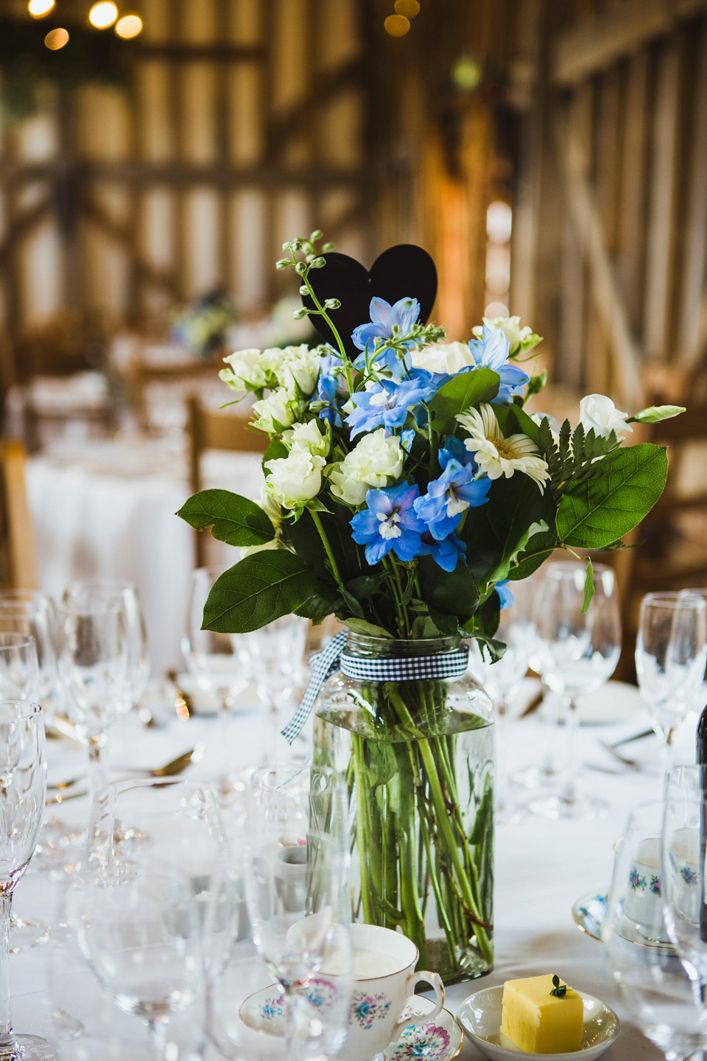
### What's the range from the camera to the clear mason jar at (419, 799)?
104.9 cm

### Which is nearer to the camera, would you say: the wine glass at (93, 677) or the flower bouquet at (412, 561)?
The flower bouquet

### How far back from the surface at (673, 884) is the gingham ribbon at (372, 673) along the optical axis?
16.0 cm

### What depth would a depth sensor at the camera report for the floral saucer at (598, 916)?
114.6 cm

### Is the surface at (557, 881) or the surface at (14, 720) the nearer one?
The surface at (14, 720)

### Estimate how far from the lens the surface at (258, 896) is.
89.9 cm

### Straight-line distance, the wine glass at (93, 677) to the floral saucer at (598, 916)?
43.8 cm

